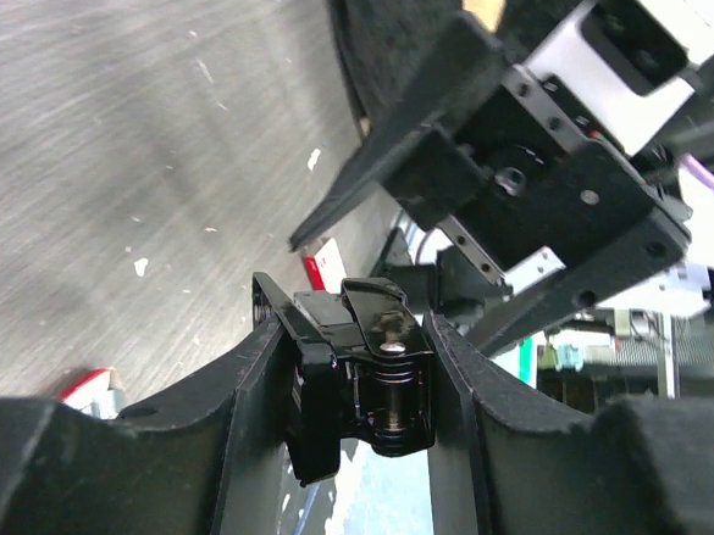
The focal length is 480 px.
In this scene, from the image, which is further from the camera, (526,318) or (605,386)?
(605,386)

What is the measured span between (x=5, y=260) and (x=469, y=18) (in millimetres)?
224

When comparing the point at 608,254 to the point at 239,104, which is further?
the point at 239,104

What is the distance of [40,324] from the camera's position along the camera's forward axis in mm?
223

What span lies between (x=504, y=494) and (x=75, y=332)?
238 millimetres

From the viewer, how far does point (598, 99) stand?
0.649ft

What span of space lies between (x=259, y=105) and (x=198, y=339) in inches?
7.89

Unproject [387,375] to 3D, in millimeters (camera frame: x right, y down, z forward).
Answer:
(7, 26, 113)

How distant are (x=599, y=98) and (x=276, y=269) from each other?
0.272 metres

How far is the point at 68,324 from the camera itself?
0.236 m

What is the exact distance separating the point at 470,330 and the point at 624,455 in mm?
190

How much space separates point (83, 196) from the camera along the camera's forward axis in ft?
0.813

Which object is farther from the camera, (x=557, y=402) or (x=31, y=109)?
(x=31, y=109)

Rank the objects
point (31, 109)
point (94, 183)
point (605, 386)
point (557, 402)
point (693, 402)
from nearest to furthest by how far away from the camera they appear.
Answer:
point (693, 402)
point (557, 402)
point (31, 109)
point (94, 183)
point (605, 386)

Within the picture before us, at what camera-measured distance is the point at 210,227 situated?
331 mm

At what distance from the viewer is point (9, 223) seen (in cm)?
21.4

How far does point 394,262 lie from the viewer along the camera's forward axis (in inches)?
24.04

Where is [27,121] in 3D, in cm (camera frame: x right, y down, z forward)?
(-15.6, -6.9, 22.5)

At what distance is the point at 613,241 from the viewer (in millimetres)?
193

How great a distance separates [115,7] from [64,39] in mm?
46

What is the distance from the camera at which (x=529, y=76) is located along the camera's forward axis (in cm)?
20.2

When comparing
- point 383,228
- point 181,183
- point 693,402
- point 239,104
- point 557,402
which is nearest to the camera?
point 693,402

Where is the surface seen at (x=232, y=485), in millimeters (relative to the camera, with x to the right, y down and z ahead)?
(-19, 33, 72)
